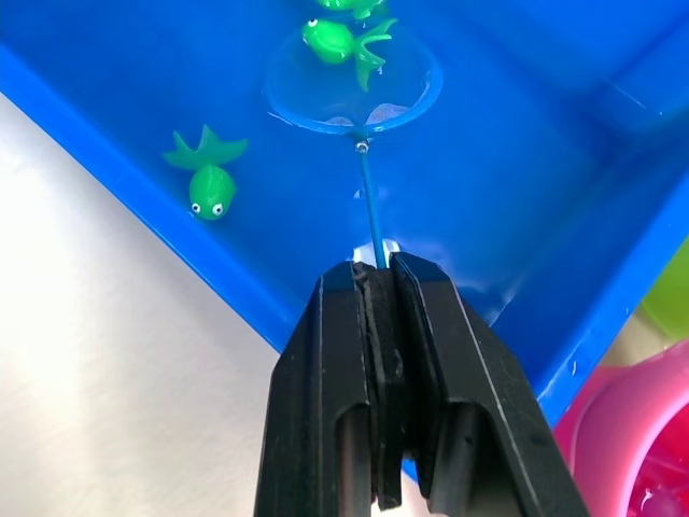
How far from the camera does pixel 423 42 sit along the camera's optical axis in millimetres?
192

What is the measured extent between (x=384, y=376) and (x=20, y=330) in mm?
187

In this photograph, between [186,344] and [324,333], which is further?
[186,344]

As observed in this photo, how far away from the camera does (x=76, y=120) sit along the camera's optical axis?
11.7cm

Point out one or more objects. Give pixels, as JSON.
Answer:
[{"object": "net", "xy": [353, 87]}]

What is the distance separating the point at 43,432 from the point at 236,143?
0.143m

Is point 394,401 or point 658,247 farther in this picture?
point 658,247

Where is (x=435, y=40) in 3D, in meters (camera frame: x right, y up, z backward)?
(0.042, 0.099, -0.194)

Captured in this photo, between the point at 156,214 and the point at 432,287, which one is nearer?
the point at 432,287

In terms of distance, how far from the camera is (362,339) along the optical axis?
0.210 ft

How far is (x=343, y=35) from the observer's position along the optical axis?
0.565 feet

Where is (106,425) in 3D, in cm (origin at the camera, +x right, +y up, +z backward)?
(-10.0, -7.2, -17.4)

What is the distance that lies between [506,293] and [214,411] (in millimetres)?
134

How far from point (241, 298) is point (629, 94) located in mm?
190

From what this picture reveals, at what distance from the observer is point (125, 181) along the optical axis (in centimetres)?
11.5

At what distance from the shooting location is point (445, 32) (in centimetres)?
19.6

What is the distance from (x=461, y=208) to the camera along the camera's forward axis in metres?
0.183

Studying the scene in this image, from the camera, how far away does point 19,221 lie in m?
0.189
